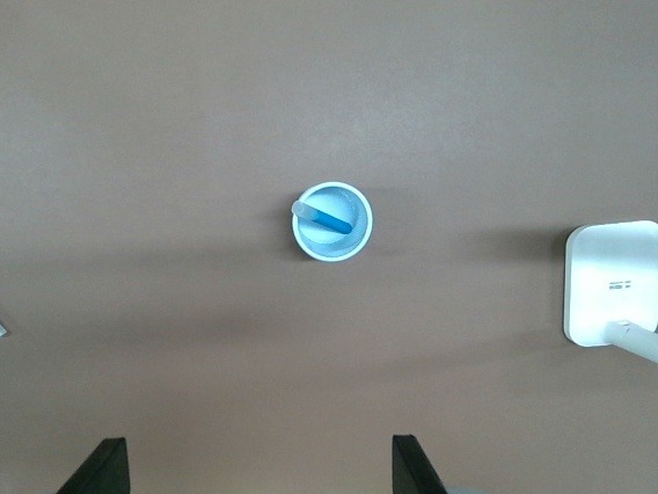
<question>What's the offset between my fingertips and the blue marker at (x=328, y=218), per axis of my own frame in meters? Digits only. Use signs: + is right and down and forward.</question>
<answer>[0.061, -0.089, 0.392]</answer>
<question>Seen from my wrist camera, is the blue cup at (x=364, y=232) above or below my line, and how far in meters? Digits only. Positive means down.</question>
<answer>-0.073</answer>
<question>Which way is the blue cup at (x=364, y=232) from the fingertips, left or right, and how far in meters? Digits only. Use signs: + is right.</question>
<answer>0.099</answer>
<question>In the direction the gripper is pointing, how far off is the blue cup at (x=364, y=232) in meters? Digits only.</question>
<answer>0.358</answer>
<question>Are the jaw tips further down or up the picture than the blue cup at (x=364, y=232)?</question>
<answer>down</answer>
